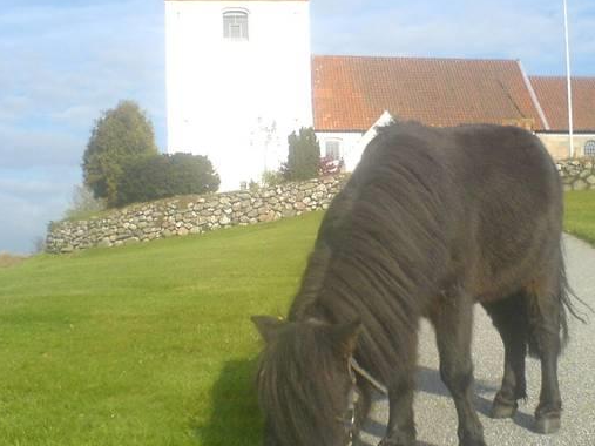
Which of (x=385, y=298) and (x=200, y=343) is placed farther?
(x=200, y=343)

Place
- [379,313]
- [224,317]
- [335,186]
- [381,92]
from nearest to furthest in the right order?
1. [379,313]
2. [224,317]
3. [335,186]
4. [381,92]

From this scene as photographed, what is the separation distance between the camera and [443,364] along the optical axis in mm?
4257

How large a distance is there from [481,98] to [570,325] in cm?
3679

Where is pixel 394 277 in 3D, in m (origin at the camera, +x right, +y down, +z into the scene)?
(0.43, 0.24, 3.70)

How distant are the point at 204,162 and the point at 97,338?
23905mm

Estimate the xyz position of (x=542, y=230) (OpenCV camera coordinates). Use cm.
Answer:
(150, 5, 506)

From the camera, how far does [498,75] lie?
1808 inches

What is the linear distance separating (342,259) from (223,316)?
6.29m

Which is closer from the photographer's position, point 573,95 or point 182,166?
point 182,166

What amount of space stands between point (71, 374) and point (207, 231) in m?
22.4

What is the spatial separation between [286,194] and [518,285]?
24.9 m

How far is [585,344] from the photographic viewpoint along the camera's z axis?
7430 millimetres

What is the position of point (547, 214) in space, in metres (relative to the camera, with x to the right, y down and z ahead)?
(1.56, -0.06, 5.16)

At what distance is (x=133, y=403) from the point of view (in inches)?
234

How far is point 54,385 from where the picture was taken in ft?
21.7

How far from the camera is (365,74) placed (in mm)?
45133

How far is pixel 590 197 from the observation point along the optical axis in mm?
27151

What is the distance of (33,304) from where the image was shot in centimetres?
1183

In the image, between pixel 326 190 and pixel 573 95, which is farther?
pixel 573 95

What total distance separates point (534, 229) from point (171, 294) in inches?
323

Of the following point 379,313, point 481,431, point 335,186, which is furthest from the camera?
point 335,186

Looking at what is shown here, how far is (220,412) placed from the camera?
5.53 meters
